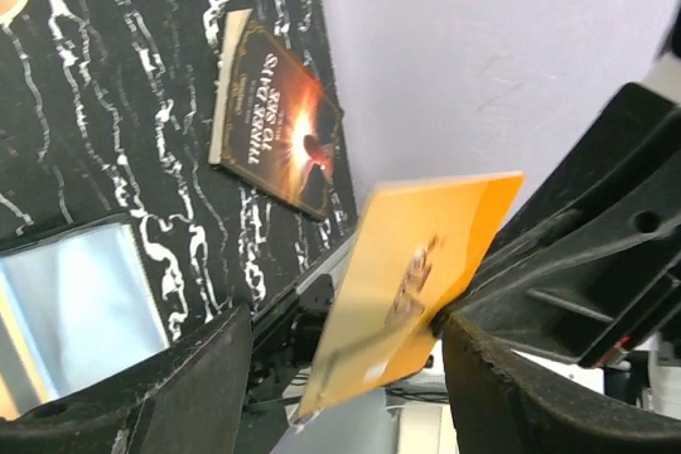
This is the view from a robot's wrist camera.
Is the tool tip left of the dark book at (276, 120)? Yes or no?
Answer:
no
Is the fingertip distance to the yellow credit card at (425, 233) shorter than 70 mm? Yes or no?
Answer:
yes
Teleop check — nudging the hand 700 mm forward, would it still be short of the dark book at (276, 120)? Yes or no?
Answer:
no
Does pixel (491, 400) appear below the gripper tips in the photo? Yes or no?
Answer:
yes
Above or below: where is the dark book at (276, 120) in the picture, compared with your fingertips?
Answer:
above
